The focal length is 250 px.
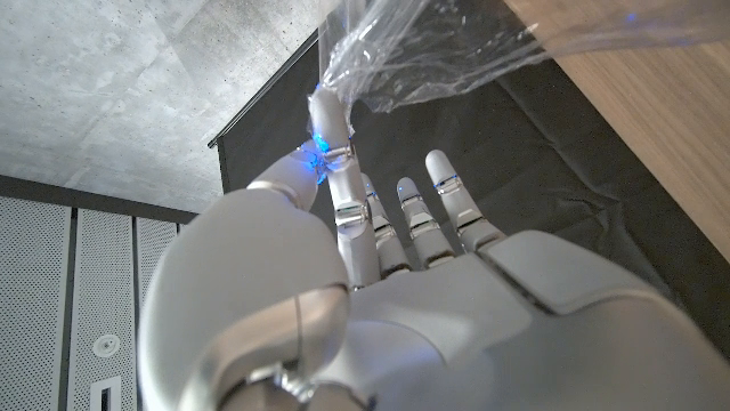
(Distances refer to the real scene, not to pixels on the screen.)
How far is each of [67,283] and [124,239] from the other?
0.24m

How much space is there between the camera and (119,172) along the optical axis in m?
1.06

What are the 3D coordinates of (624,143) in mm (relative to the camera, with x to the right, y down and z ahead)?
(401, -96, 385)

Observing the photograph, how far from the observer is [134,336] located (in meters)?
1.00

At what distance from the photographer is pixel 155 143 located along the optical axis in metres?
1.02

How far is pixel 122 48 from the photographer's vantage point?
726 mm

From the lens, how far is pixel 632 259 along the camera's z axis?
0.35 metres

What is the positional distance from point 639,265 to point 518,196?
0.17m

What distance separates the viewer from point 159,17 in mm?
700

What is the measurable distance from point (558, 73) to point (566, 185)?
0.625 feet

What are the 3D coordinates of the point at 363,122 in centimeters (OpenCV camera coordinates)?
(0.9, -20.4, 63.0)

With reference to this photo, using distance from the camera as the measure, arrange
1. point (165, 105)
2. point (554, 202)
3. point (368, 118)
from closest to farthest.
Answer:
point (554, 202)
point (368, 118)
point (165, 105)

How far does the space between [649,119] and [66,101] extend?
1.37 m

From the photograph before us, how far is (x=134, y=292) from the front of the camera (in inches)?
41.83

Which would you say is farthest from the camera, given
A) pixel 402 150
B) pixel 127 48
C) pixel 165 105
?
pixel 165 105

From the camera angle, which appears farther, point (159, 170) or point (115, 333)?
point (159, 170)

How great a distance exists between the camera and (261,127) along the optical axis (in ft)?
2.75

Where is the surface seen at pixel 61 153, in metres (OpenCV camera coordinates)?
(-1.072, -0.193, 0.913)

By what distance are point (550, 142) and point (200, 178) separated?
1400 millimetres

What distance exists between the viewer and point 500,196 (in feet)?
1.46

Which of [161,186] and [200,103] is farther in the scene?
[161,186]

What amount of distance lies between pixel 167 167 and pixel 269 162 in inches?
26.89
